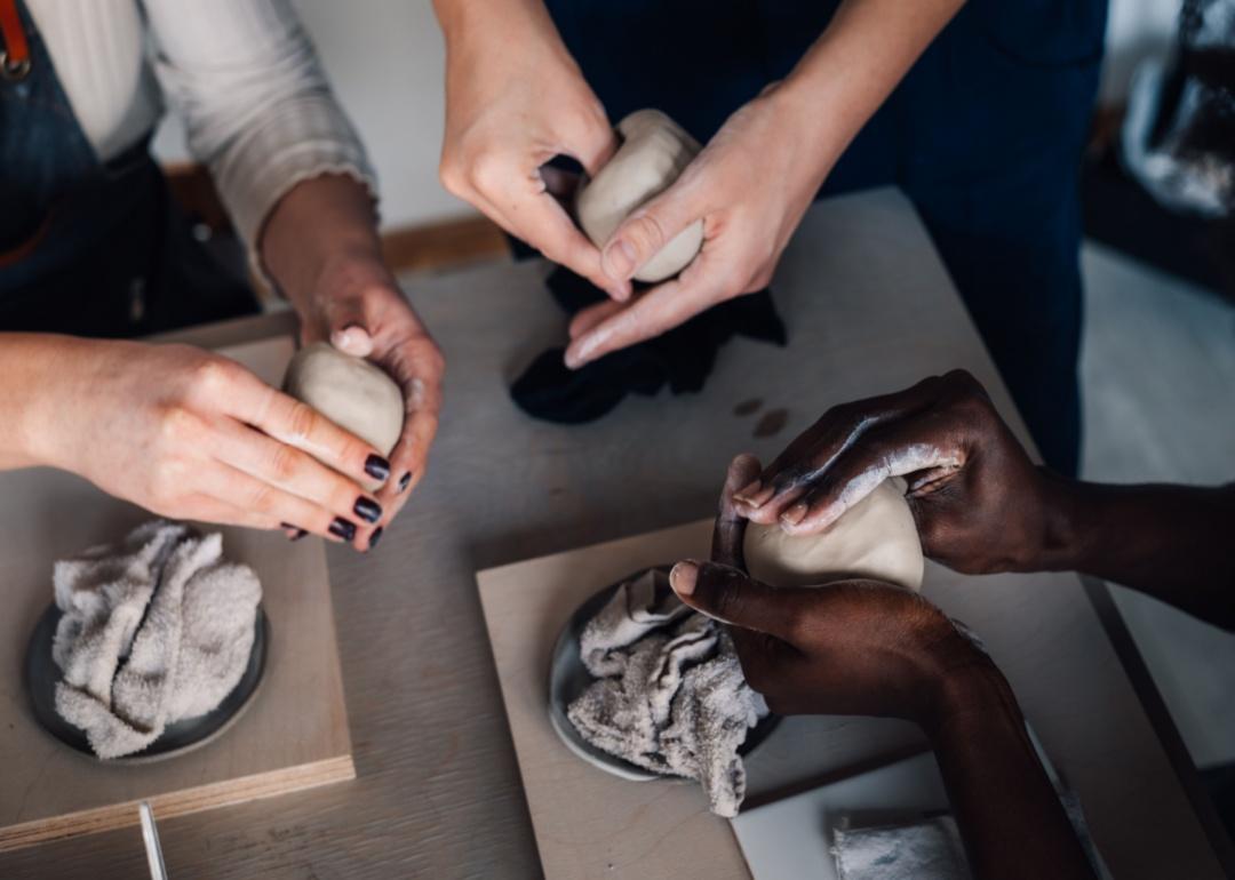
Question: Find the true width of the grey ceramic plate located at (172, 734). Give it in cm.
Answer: About 12.8cm.

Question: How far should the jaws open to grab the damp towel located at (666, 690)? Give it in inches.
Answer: About 3.7in.

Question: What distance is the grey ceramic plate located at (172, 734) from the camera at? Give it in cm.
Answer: The depth is 92.4cm.

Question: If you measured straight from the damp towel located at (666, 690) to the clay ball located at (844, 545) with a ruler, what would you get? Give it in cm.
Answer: About 12.6cm apart.

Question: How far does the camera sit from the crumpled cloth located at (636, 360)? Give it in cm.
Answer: Estimated at 106.5cm.

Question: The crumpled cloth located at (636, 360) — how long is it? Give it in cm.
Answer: About 18.5cm, I think.

